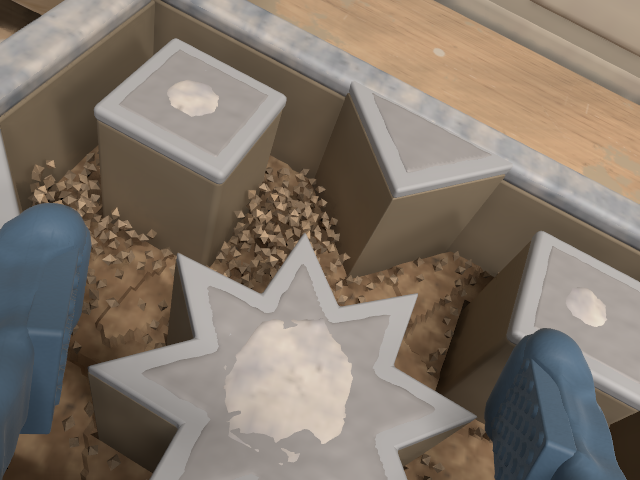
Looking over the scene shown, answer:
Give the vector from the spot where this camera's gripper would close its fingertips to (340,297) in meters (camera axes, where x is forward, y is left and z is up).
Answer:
(0.057, -0.011, 0.000)

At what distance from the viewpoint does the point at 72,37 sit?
0.166m

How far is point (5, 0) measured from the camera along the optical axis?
12.43 inches

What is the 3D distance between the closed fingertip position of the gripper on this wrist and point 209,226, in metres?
0.052

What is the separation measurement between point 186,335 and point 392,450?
5.4 centimetres

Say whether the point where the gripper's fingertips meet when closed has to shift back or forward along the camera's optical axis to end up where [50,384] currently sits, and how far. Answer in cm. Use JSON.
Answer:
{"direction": "back", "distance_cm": 4.0}

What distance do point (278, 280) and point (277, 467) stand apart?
4.3cm

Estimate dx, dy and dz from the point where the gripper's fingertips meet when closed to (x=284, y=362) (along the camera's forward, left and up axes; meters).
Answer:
(-0.007, 0.004, -0.008)

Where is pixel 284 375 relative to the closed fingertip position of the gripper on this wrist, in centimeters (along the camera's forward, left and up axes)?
(-0.9, 0.4, -1.0)

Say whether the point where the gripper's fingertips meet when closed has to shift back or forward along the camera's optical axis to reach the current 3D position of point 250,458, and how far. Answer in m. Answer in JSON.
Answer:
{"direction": "back", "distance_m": 0.020}

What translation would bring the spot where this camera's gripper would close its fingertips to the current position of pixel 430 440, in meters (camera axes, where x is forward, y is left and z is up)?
(0.001, -0.029, -0.028)

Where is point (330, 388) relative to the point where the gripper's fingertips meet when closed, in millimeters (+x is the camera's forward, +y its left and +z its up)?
(-9, -6, -13)

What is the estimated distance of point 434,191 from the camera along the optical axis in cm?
17.5

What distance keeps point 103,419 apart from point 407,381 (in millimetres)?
73

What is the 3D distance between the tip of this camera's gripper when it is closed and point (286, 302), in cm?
0.6

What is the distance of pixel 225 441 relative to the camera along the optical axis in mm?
115

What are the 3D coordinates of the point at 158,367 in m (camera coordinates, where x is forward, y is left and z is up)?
(0.120, 0.033, -0.026)

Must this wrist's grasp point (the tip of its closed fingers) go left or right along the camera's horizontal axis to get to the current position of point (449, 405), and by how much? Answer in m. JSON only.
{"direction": "right", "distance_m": 0.033}

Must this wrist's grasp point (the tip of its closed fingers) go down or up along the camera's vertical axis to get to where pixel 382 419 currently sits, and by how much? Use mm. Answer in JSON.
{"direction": "down", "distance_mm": 20}

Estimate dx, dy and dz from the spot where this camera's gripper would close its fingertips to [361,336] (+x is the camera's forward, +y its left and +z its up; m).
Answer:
(0.001, -0.014, -0.004)
